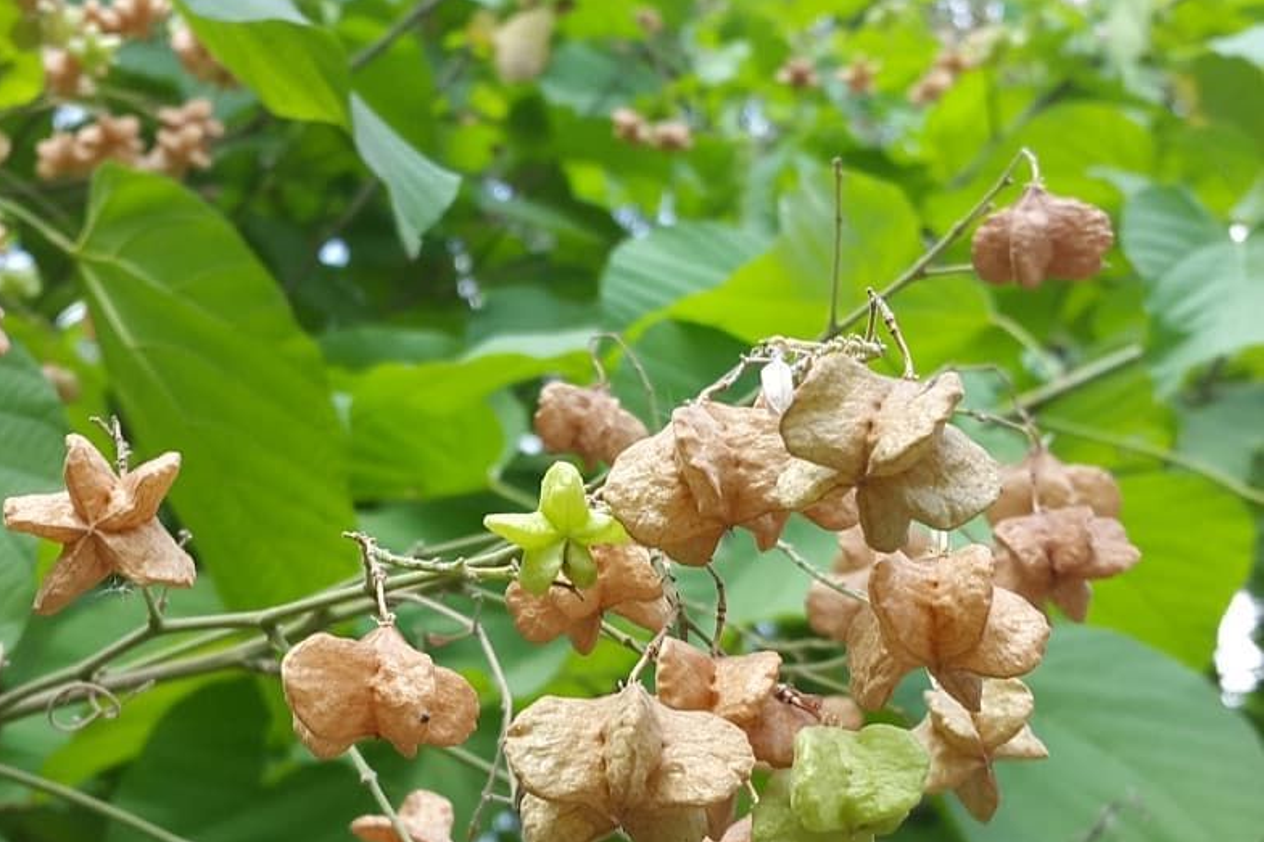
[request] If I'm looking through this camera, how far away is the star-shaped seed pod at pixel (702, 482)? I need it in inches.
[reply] 9.2
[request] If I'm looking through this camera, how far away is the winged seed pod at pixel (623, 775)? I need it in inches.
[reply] 9.0
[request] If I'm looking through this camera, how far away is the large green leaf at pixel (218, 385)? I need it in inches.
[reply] 15.4
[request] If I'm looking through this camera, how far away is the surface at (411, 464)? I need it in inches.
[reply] 17.8
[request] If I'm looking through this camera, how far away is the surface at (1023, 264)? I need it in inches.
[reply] 11.8
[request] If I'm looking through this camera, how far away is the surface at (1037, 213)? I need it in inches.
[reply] 11.9
